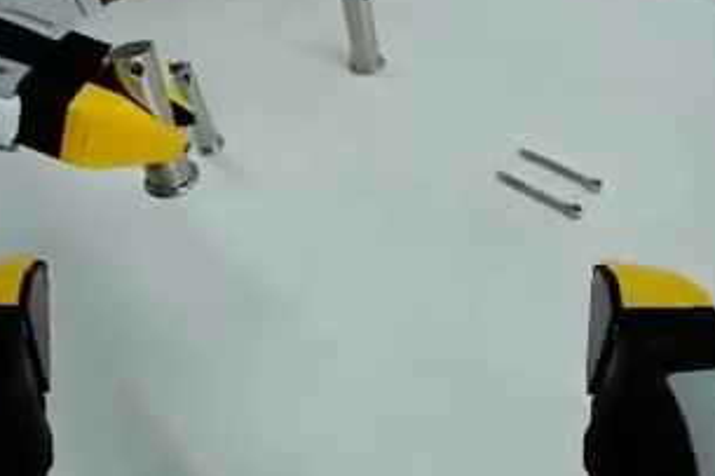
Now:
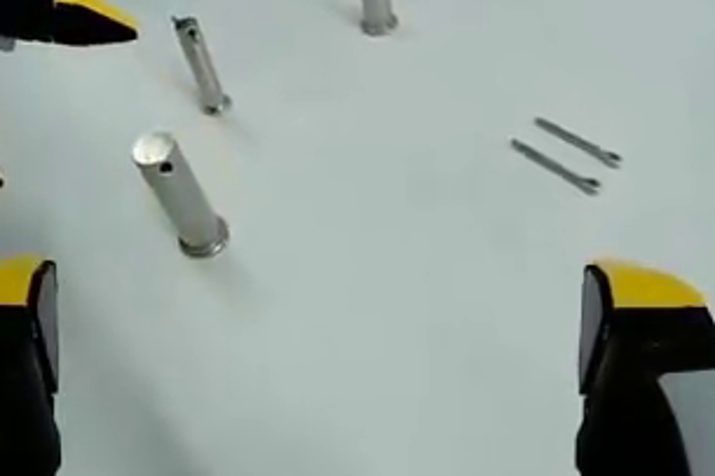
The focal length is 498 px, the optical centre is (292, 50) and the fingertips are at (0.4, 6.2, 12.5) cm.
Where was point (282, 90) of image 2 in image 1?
[274, 130]
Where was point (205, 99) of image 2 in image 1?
[199, 140]
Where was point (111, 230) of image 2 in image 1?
[109, 267]
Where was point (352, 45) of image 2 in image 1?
[341, 85]
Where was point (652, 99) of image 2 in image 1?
[635, 123]
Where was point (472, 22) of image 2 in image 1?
[457, 59]
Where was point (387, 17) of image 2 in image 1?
[375, 58]
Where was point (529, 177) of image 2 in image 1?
[515, 205]
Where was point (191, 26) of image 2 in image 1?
[185, 70]
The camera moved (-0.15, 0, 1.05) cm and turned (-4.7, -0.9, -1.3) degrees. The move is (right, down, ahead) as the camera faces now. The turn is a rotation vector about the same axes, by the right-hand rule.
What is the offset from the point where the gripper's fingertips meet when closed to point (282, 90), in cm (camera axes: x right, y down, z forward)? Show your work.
Same point in image 1: (274, 130)
Lens distortion: small
Without the rotation = (274, 130) rotated by (4.7, 0.9, 1.3) degrees = (281, 88)
Shift in y = 88 - 90 = -2 px, too small to triangulate
Depth by eye ≈ 31.1 cm
Right of the camera = (x - centre x) × depth / focal length = (282 - 292) × 31.1 / 498 = -0.6 cm
Down from the camera = (y - centre y) × depth / focal length = (90 - 50) × 31.1 / 498 = 2.5 cm
Offset = (right, down, depth) - fingertips = (-0.6, 2.5, 31.1) - (0.4, 6.2, 12.5) = (-1.0, -3.7, 18.6) cm
Is that point where the fingertips would close? no
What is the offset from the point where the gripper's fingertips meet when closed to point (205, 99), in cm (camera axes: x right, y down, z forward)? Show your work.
Same point in image 1: (199, 140)
Lens distortion: small
Without the rotation = (199, 140) rotated by (4.7, 0.9, 1.3) degrees = (207, 96)
Shift in y = 96 - 99 = -3 px, too small to triangulate
Depth by eye ≈ 30.2 cm
Right of the camera = (x - centre x) × depth / focal length = (205 - 292) × 30.2 / 498 = -5.3 cm
Down from the camera = (y - centre y) × depth / focal length = (99 - 50) × 30.2 / 498 = 3.0 cm
Offset = (right, down, depth) - fingertips = (-5.3, 3.0, 30.2) - (0.4, 6.2, 12.5) = (-5.7, -3.2, 17.7) cm
Is that point where the fingertips would close? no
